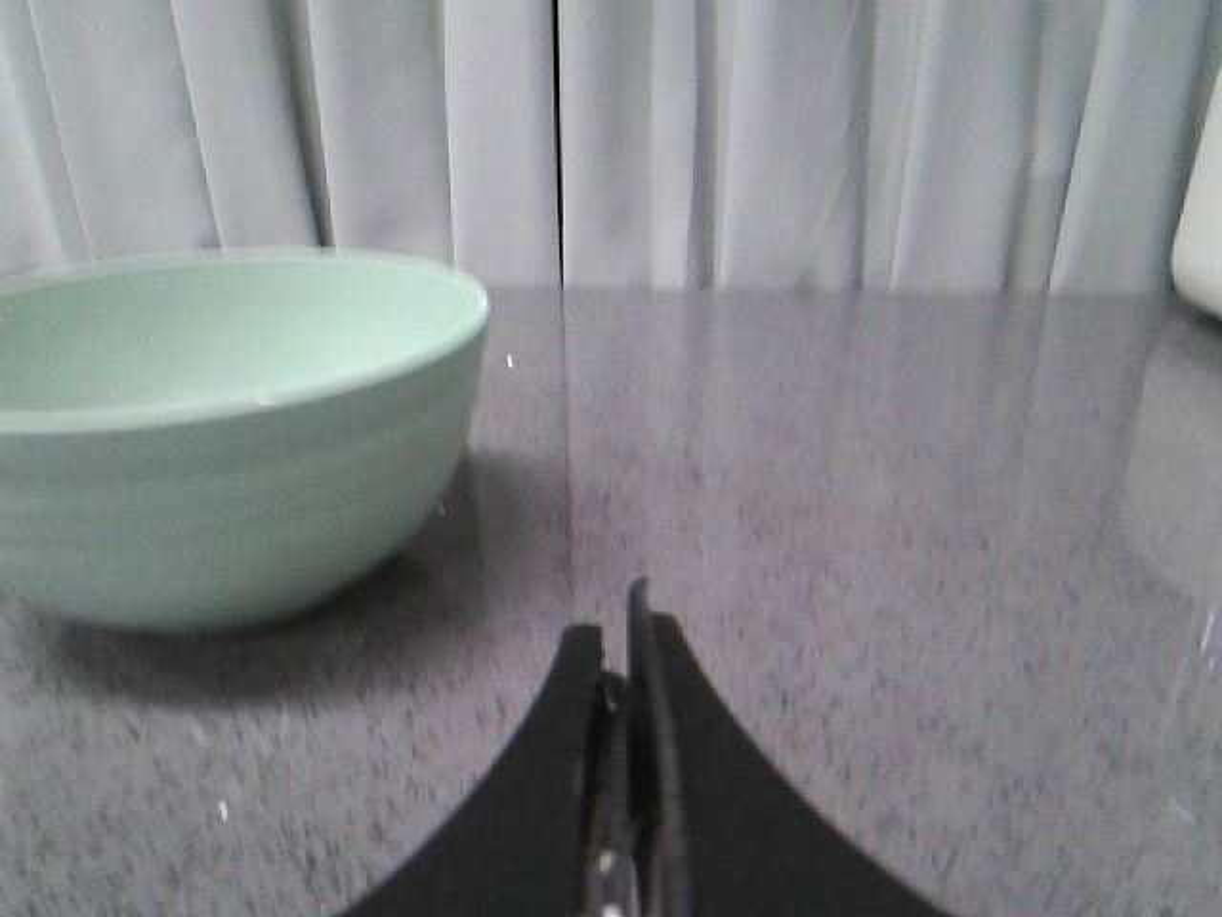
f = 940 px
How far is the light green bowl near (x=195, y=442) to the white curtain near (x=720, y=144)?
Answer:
556 mm
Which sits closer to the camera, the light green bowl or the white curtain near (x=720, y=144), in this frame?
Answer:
the light green bowl
